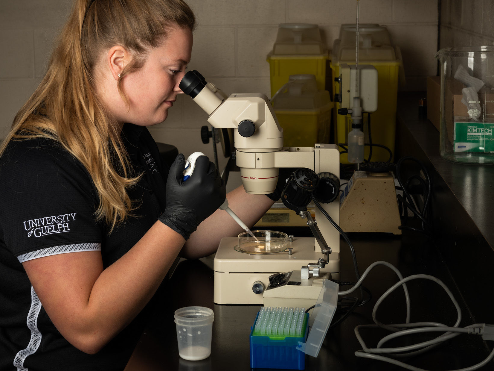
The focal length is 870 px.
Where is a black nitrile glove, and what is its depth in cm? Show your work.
Pixel: (192, 195)
Edges: (176, 231), (207, 157)
Span in pixels = sqrt((207 - 176)**2 + (231 - 157)**2) = 80 px
Physical span ~ 13.3 cm
Depth = focal length * physical span / span in pixels = 870 * 13.3 / 80 = 144.6 cm
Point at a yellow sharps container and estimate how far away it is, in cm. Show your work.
Pixel: (386, 85)
Edges: (366, 25), (375, 159)
Span in pixels = sqrt((375 - 366)**2 + (159 - 25)**2) = 134 px
Physical span ~ 37.8 cm
Depth = focal length * physical span / span in pixels = 870 * 37.8 / 134 = 245.4 cm
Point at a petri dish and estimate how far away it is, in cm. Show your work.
Pixel: (262, 242)
Edges: (237, 244), (287, 240)
Span in pixels = sqrt((287 - 237)**2 + (244 - 240)**2) = 50 px
Physical span ~ 9.2 cm
Depth = focal length * physical span / span in pixels = 870 * 9.2 / 50 = 160.1 cm
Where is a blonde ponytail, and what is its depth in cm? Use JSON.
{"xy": [75, 82], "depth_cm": 152.1}
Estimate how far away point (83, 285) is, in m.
1.40
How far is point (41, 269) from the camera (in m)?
1.40
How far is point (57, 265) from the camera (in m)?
1.40
